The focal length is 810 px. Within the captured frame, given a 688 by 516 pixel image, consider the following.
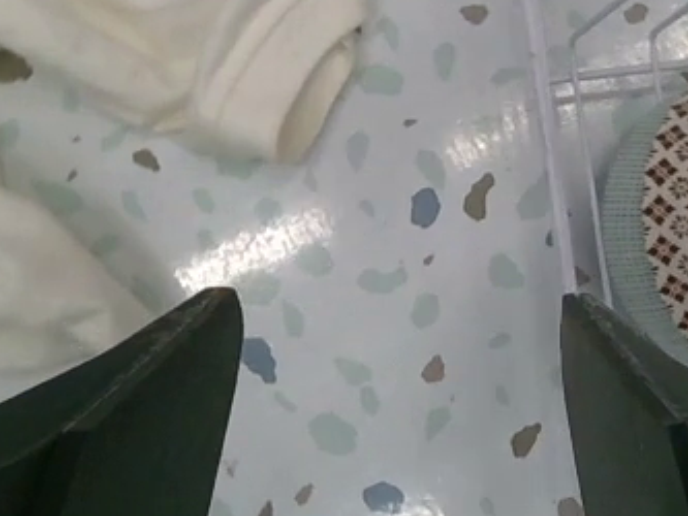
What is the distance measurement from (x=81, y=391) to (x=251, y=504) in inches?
9.67

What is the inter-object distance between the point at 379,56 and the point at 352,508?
0.18 meters

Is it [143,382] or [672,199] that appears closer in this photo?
[143,382]

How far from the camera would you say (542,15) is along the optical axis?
1.029 ft

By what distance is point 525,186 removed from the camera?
1.036 ft

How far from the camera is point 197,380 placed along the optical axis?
0.13 m

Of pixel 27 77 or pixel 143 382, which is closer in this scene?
pixel 143 382

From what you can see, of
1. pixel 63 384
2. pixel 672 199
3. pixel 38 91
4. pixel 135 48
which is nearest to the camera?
pixel 63 384

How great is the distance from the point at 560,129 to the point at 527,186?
27mm

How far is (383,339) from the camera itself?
32.4cm

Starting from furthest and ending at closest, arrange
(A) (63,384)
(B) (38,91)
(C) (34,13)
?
1. (B) (38,91)
2. (C) (34,13)
3. (A) (63,384)

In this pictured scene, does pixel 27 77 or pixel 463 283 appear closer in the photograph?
pixel 463 283

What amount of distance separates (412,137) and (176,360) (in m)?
0.22

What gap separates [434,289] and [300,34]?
0.368 feet

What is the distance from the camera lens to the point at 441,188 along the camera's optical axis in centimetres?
32.0

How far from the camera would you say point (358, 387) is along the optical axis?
1.070ft

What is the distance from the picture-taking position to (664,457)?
0.08 metres

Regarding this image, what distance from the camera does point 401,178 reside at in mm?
323

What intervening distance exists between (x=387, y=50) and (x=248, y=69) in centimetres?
6.0

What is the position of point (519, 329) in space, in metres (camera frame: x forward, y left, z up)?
(0.317, -0.070, -0.028)

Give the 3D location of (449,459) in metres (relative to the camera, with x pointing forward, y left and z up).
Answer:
(0.322, -0.042, -0.078)

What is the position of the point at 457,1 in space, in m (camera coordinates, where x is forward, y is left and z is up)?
(0.318, -0.046, 0.105)

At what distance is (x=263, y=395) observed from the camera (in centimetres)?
33.1
